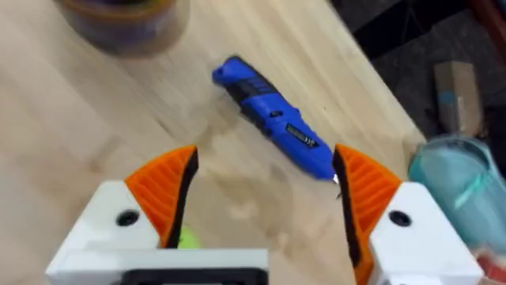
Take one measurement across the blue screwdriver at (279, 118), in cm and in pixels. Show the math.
Real span ≈ 5.0 cm
Endpoints: (264, 134), (292, 106)
Span in the image = √((292 - 264)² + (134 - 106)²) = 40 px
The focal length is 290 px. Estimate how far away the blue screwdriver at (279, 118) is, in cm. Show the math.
Depth = focal length · real span / span in the image = 290 · 5.0 / 40 = 36.2 cm
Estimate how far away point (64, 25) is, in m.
0.316
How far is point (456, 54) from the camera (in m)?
1.887
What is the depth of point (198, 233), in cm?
35.1
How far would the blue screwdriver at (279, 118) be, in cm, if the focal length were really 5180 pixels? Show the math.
Depth = focal length · real span / span in the image = 5180 · 5.0 / 40 = 647.5 cm
